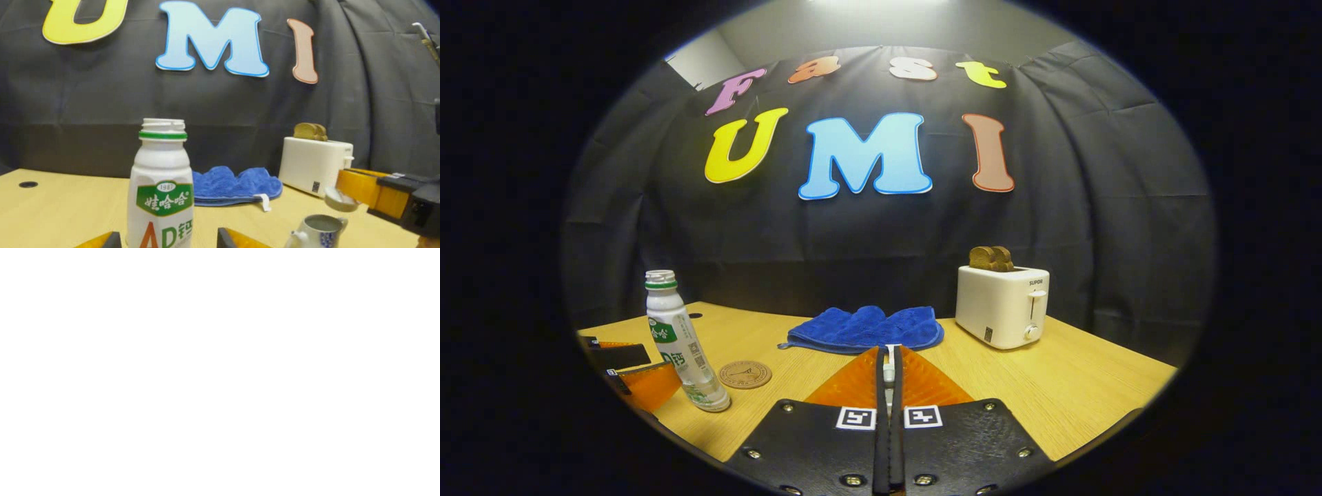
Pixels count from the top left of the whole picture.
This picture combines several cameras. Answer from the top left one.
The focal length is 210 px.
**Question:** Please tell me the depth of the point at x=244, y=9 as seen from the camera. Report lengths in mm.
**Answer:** 691

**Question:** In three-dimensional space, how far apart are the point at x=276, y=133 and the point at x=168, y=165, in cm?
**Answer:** 59.9

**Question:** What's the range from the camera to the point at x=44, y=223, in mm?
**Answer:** 228

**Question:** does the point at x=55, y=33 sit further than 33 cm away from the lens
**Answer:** Yep.

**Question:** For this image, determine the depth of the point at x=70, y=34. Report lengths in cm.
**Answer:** 51.1

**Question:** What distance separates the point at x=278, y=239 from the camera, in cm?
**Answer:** 30.9

